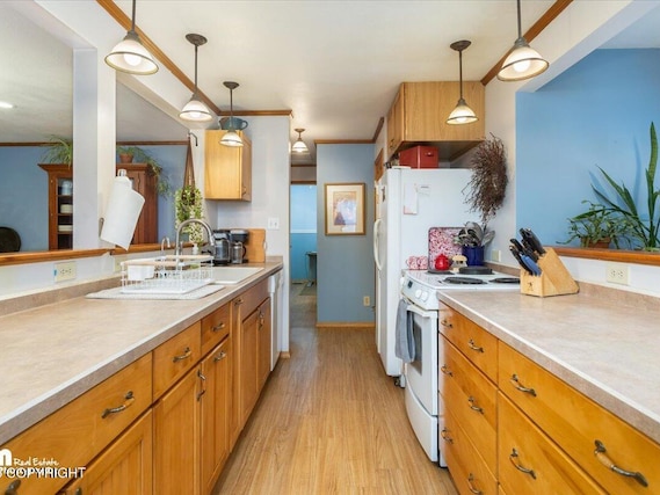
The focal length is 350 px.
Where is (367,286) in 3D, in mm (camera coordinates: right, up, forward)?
(484, -515, 4618)

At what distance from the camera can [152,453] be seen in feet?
3.24

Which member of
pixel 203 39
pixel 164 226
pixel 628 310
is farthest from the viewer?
pixel 164 226

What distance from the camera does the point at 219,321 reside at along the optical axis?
5.13 ft

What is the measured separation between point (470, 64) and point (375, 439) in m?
2.59

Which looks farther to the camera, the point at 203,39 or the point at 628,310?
the point at 203,39

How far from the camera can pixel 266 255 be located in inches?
136

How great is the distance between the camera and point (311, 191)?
8468 millimetres

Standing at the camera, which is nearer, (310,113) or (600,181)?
(600,181)

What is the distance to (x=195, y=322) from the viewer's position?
128 cm

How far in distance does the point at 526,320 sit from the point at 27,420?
4.28ft

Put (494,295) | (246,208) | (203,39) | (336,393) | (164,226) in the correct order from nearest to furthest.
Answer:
1. (494,295)
2. (203,39)
3. (336,393)
4. (246,208)
5. (164,226)

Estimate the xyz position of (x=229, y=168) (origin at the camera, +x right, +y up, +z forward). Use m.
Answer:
(-0.89, 0.70, 3.13)

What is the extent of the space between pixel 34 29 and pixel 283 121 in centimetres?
190

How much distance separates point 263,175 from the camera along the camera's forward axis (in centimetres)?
349

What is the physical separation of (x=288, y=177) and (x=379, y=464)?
8.33ft

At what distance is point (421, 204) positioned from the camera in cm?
273

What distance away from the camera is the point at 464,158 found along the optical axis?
3262 mm

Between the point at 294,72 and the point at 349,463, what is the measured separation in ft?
8.53

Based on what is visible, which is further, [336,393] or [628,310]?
[336,393]

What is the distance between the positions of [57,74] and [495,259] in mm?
3702

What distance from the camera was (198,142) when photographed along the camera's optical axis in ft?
10.4

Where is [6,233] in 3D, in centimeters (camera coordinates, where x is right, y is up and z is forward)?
(-419, 18, 457)
